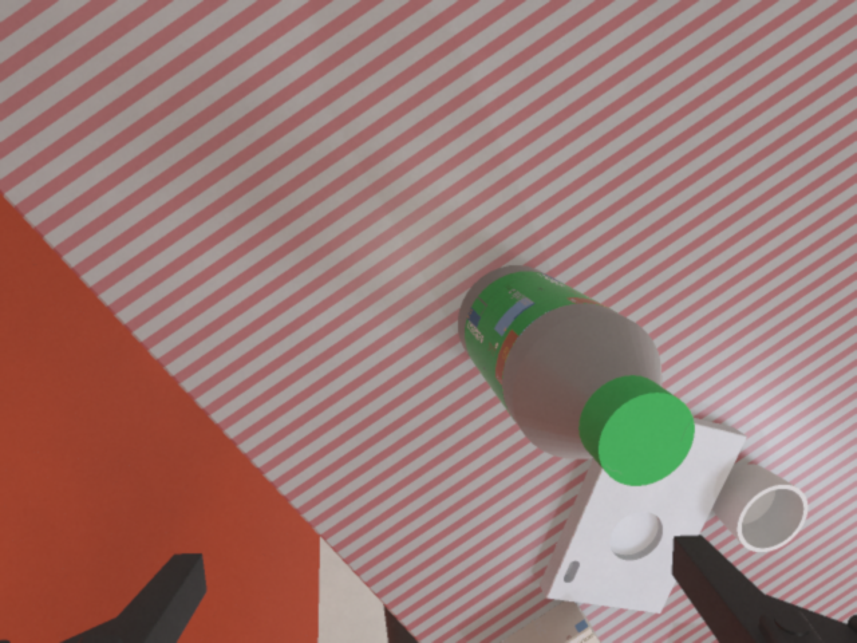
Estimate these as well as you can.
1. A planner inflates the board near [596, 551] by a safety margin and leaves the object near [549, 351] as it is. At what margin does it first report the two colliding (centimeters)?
around 5cm
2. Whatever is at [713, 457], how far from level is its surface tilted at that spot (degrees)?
around 0°
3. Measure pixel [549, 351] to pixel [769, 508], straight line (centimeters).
around 25cm
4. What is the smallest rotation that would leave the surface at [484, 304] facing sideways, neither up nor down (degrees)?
around 0°
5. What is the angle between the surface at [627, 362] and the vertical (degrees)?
around 32°
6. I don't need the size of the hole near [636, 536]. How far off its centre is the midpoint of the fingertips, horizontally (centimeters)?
around 19cm
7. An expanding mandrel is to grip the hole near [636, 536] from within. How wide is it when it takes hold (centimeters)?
around 3cm
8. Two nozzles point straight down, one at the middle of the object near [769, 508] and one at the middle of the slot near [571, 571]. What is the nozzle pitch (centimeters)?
around 12cm
